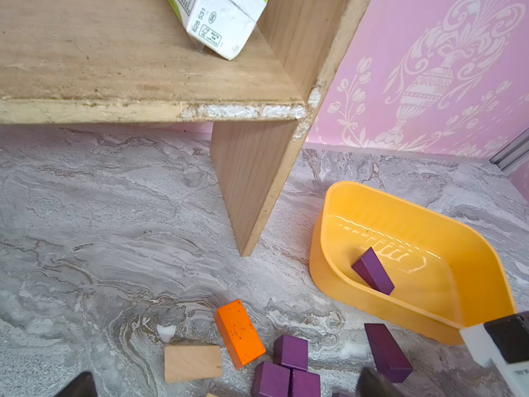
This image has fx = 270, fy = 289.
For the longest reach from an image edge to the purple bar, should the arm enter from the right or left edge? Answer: Left.
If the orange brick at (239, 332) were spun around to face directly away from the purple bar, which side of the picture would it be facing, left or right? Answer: Left.
